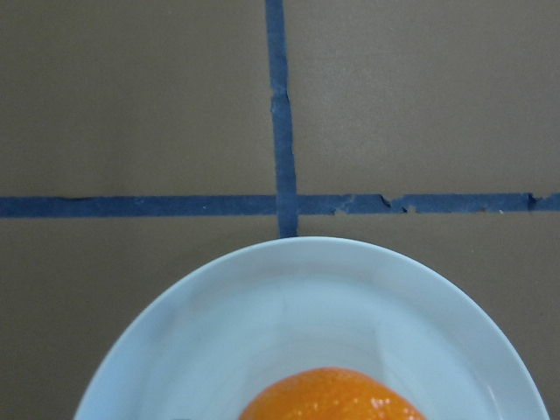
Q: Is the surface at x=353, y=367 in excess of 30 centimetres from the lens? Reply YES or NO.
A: NO
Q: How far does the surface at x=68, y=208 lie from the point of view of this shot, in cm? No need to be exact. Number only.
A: 18
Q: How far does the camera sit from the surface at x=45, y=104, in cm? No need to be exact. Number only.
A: 19
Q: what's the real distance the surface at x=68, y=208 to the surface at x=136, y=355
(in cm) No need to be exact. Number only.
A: 7
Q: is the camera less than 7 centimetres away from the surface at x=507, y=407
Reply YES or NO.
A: NO
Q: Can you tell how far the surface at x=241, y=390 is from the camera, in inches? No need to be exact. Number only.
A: 7
